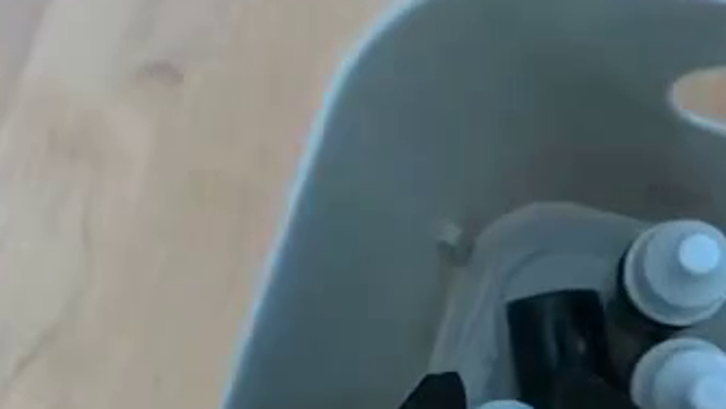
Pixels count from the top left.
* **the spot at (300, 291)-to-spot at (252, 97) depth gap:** 3.6 in
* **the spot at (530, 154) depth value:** 5.2 in
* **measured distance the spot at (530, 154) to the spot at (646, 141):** 0.9 in
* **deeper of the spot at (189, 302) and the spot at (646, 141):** the spot at (189, 302)
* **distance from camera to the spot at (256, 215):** 6.9 in
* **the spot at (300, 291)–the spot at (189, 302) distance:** 3.5 in
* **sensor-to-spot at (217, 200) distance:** 7.1 in
